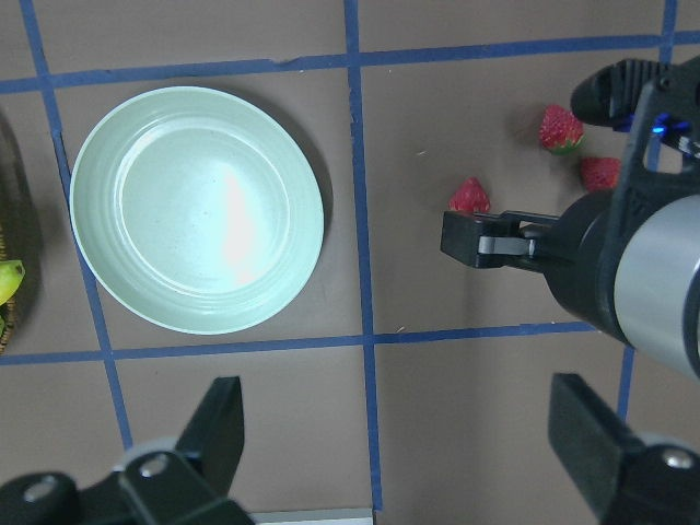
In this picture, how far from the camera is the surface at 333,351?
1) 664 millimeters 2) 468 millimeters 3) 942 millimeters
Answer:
2) 468 millimeters
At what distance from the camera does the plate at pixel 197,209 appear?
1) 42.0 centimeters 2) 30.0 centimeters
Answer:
1) 42.0 centimeters
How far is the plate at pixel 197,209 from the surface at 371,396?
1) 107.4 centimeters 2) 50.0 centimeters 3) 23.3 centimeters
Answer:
3) 23.3 centimeters
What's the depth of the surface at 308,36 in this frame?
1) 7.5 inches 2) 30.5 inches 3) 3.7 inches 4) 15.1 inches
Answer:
4) 15.1 inches
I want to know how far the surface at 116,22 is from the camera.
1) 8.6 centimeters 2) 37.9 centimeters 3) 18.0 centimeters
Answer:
2) 37.9 centimeters
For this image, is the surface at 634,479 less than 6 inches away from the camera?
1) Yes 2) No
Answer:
1) Yes
